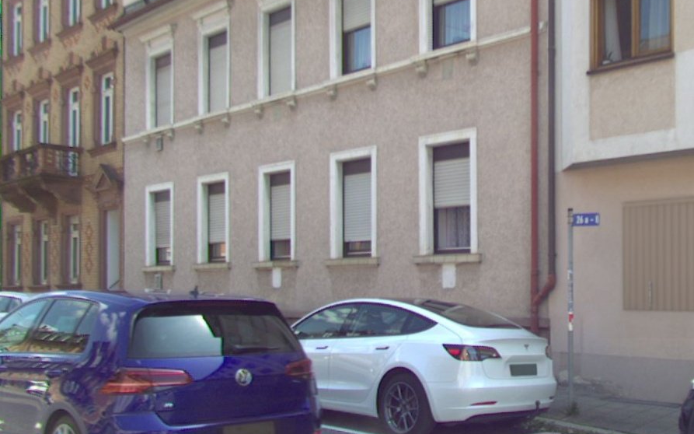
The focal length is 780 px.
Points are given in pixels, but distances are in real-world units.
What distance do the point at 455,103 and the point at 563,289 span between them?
11.8 feet

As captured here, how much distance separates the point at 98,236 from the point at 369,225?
1085 cm

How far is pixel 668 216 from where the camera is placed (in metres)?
9.80

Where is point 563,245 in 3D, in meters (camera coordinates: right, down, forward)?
(3.15, 0.40, 10.91)

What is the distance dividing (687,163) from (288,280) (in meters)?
8.60

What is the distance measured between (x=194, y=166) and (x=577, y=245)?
10606 millimetres

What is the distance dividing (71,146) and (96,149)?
2452 mm

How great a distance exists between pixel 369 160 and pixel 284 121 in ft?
8.40

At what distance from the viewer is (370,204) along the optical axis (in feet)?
47.3

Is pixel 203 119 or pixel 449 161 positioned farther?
pixel 203 119

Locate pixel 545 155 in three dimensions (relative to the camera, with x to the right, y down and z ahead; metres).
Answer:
(2.95, -0.89, 11.26)

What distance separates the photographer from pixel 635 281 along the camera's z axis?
34.4 ft

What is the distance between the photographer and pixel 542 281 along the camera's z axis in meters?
11.1

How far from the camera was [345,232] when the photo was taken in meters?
14.9

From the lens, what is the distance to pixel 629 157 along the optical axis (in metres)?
10.1

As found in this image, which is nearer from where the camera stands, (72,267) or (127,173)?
(127,173)

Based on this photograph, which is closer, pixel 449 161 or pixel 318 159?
pixel 449 161

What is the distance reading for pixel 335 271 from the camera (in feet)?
48.5

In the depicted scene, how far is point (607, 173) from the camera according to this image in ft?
34.2

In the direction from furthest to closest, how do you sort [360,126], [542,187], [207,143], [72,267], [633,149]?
1. [72,267]
2. [207,143]
3. [360,126]
4. [542,187]
5. [633,149]

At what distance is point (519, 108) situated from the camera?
11.6 metres

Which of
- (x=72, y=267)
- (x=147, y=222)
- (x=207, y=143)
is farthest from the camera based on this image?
(x=72, y=267)

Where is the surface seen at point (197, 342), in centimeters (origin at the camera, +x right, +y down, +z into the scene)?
(-82, 69, 450)
